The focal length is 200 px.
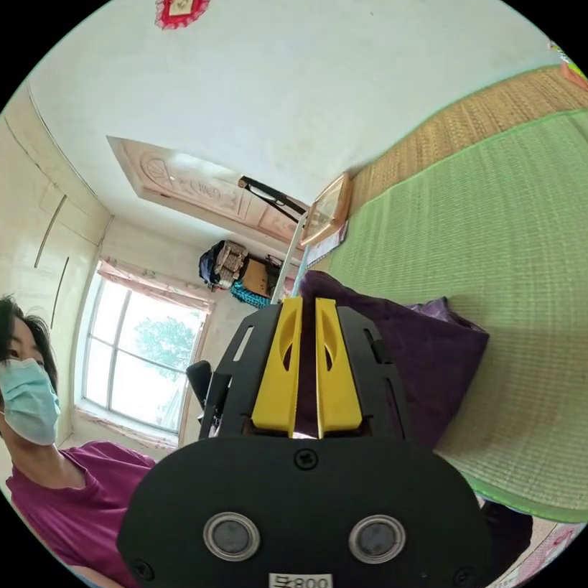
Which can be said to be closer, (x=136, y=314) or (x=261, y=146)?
(x=261, y=146)

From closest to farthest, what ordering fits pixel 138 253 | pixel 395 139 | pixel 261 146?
pixel 395 139 → pixel 261 146 → pixel 138 253

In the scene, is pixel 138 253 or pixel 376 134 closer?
pixel 376 134

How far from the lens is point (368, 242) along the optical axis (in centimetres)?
105.3

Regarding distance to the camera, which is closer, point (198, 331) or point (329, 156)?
point (329, 156)

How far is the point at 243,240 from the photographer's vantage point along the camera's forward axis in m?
3.677

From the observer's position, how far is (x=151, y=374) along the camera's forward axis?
14.574 feet

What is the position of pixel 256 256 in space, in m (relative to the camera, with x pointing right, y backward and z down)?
(-0.820, -4.322, -0.815)

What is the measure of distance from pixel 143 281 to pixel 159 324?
1191 millimetres

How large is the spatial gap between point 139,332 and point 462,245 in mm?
6213

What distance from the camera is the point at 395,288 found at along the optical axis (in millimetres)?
758

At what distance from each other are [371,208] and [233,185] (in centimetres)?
193.8

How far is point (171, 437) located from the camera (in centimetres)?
423.1

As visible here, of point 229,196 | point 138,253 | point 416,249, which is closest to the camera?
point 416,249

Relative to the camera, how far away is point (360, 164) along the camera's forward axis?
134.7 cm

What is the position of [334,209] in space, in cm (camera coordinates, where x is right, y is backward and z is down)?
(29.6, -140.5, -63.3)

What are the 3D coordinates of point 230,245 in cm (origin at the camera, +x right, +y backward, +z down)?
(-125.8, -379.3, -95.8)

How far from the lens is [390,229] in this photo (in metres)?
0.911

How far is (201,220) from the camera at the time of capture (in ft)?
10.993

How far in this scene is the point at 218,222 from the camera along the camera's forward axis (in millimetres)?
3366

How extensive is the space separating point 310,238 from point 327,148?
2.454 ft

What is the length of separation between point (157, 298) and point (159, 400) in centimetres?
283.2

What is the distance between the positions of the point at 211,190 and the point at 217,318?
321.6cm
